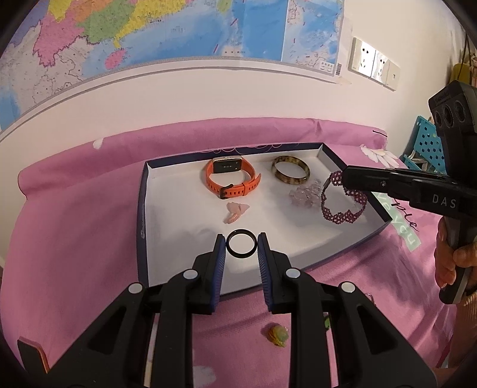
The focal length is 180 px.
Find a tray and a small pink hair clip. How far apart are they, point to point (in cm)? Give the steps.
Tray: at (142, 209), depth ≈ 17.5 cm
Small pink hair clip: at (236, 212), depth ≈ 21.0 cm
Difference across the image ≈ 10.0 cm
Depth difference = 21.0 - 17.5 = 3.5 cm
Total distance = √(difference across the image² + depth difference²) = √(10.0² + 3.5²) = 10.6 cm
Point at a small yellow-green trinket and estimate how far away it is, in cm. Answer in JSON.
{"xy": [277, 335], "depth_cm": 11.3}
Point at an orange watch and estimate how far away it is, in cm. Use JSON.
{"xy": [230, 177], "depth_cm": 25.3}
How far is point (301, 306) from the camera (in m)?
0.057
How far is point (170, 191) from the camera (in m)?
0.224
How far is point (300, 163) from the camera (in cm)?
28.6
